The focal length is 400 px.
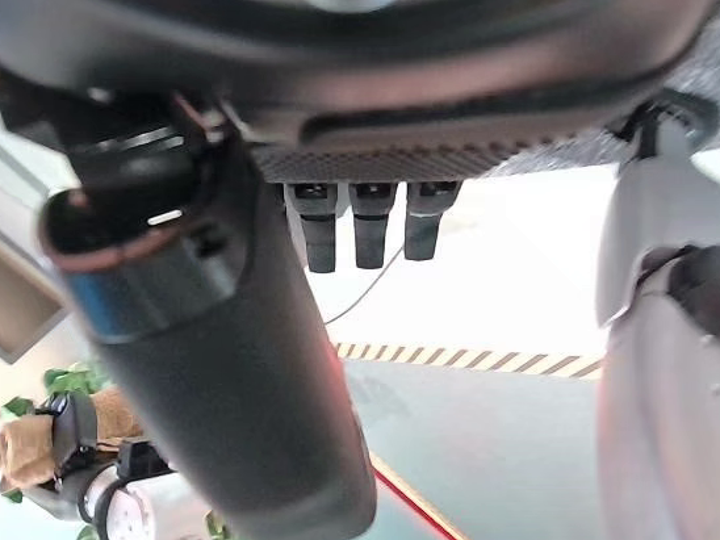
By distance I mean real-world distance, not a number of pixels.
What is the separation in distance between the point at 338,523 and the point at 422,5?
0.10 meters

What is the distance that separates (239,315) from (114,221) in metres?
0.02

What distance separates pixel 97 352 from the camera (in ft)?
0.18

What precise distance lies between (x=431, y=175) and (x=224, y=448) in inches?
2.59

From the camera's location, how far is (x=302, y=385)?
0.229ft

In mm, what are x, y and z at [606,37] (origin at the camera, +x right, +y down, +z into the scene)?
(28, -26, 48)

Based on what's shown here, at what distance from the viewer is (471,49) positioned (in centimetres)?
4.8

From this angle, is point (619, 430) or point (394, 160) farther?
point (619, 430)

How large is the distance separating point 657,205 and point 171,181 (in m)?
0.39

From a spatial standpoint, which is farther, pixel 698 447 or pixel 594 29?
pixel 698 447

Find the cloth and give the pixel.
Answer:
(29, 438)

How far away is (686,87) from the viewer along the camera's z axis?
1.652 ft

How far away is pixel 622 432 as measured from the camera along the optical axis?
22.9 centimetres

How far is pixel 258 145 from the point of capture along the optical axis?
0.210 feet

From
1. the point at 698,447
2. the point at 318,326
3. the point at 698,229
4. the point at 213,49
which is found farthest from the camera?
the point at 698,229

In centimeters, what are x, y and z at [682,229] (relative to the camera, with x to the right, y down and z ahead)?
(23.9, -3.0, 31.0)

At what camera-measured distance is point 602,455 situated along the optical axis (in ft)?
0.77

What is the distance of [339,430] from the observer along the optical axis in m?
0.08
